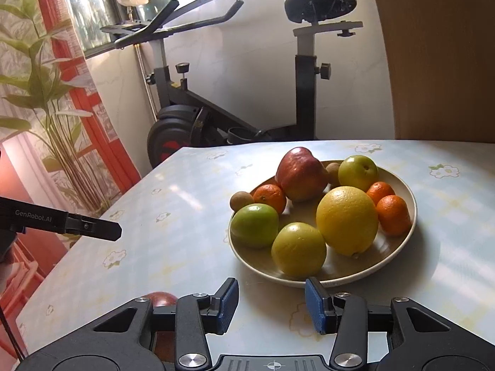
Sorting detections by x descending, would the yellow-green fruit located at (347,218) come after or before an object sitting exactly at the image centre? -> before
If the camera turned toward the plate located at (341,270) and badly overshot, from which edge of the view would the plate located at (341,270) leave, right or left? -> left
